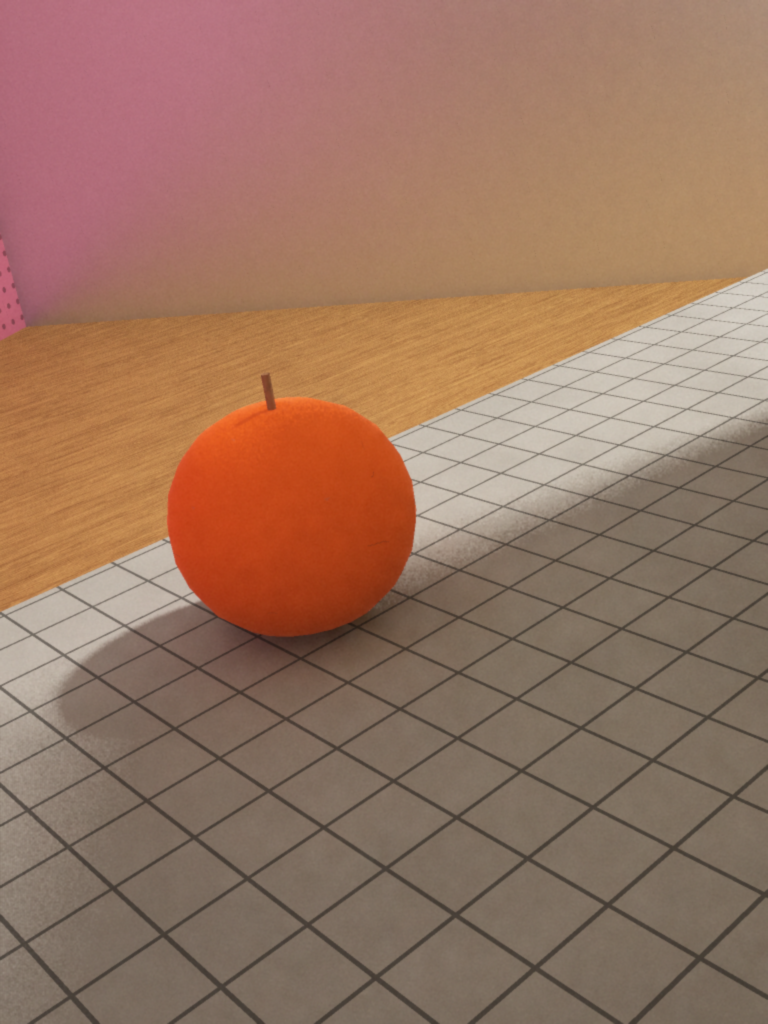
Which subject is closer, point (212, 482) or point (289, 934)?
point (289, 934)

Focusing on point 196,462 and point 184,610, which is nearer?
point 196,462

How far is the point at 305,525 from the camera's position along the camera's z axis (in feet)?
1.00

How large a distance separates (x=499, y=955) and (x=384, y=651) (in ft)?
0.39

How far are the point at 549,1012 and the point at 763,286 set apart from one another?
0.47 meters

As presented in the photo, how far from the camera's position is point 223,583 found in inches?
12.37

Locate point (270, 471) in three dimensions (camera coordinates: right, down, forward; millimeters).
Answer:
(-29, -10, 307)

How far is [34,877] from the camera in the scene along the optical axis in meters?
0.26

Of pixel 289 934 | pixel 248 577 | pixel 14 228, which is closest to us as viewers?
pixel 289 934

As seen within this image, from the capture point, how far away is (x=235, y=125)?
338.0 cm

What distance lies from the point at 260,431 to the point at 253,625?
0.174ft

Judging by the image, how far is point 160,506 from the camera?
2.27 m

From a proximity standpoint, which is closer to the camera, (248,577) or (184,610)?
(248,577)

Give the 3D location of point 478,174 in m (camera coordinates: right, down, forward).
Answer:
(0.258, -0.921, 3.243)

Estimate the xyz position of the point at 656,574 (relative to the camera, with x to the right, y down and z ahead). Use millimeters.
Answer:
(79, 18, 345)

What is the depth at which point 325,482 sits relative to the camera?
0.31 meters

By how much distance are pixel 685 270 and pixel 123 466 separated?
162.2cm

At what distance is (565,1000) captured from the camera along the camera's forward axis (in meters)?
0.21

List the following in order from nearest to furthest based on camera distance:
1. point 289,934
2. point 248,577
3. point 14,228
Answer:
point 289,934 < point 248,577 < point 14,228

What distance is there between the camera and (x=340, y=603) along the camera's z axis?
1.043 feet

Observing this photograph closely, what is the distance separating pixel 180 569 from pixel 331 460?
0.181 feet

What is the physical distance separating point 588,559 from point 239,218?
3.29m

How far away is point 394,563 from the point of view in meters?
0.33
